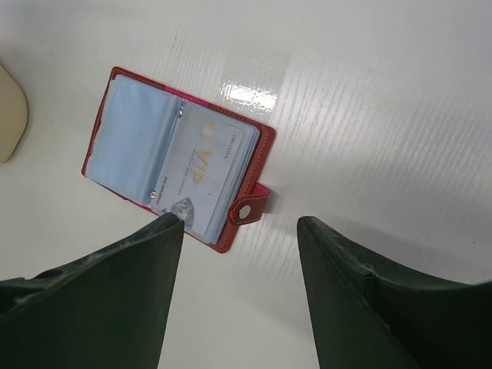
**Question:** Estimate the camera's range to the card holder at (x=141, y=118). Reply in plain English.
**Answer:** That's 0.247 m.

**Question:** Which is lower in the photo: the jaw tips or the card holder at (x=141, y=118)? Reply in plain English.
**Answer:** The jaw tips are lower in the photo.

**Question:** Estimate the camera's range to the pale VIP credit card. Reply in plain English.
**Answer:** That's 0.229 m.

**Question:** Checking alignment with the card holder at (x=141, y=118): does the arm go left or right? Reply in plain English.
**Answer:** I'd say left.

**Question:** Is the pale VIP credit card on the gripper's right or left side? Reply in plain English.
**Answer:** Left, judging by the image.

